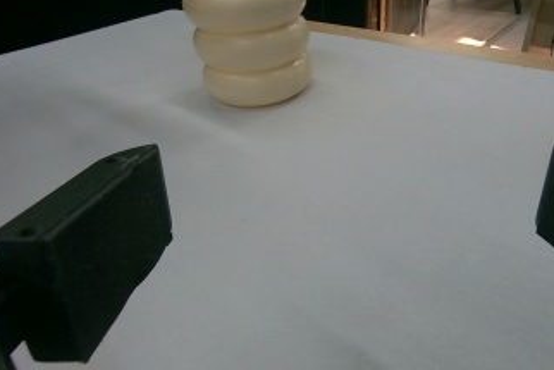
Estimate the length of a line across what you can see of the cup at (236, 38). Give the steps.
True size: about 9.7 cm
Edge pixels: (193, 41), (308, 34)
Size in the image = sqrt((308 - 193)^2 + (41 - 34)^2) = 115 px
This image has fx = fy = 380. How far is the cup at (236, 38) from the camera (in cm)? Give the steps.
Distance = focal length * true size / size in the image = 380 * 9.7 / 115 = 32.1 cm
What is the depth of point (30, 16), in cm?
73.5
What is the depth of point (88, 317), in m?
0.063
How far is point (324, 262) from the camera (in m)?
0.187
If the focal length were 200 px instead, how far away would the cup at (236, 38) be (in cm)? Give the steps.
Distance = focal length * true size / size in the image = 200 * 9.7 / 115 = 16.9 cm
